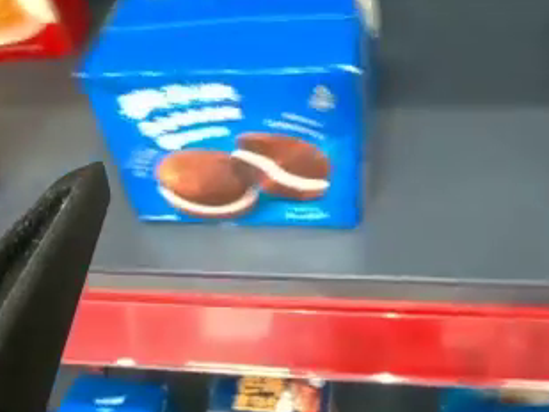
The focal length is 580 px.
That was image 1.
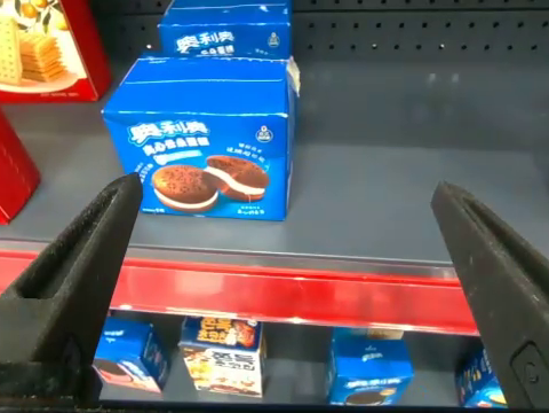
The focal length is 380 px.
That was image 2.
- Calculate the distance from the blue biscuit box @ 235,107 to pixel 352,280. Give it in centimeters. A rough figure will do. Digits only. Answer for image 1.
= 9
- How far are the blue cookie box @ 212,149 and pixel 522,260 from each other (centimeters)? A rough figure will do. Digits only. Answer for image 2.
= 18
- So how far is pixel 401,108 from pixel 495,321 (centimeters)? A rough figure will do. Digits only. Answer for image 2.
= 32
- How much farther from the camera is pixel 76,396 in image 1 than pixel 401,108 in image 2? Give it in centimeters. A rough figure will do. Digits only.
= 17
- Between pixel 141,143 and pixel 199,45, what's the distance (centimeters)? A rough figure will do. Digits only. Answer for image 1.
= 5
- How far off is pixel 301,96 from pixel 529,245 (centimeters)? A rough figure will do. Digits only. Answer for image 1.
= 13
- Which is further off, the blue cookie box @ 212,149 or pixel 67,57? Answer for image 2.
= pixel 67,57
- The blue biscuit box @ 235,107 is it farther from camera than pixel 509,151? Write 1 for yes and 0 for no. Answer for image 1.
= 0
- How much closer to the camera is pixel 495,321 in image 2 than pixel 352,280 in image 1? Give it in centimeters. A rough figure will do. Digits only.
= 17
